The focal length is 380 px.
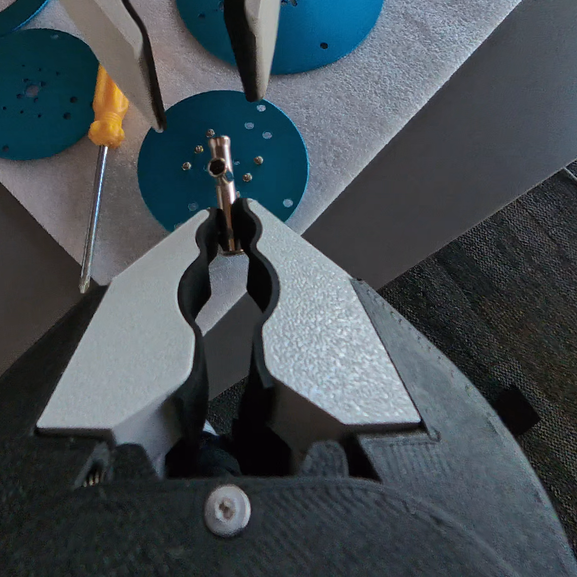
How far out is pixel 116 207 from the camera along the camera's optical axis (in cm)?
17.8

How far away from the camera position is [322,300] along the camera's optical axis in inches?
3.67

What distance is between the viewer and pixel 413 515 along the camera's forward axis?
0.057 metres

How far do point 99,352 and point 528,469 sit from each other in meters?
0.075

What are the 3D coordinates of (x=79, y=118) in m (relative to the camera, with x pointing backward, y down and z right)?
(-0.179, -0.090, -0.111)

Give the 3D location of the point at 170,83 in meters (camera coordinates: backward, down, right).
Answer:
(-0.190, -0.112, -0.065)

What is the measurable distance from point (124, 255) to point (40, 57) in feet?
0.408

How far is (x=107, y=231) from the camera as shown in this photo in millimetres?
176

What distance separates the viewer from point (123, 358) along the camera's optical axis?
0.074 metres

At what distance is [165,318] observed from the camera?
0.083 metres

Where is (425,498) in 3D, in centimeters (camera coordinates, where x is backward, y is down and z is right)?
(-6.2, 2.9, 1.8)

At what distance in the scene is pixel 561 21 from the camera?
0.739 feet

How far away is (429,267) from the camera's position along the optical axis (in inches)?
37.13

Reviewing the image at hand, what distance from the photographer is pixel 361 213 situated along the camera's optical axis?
197mm
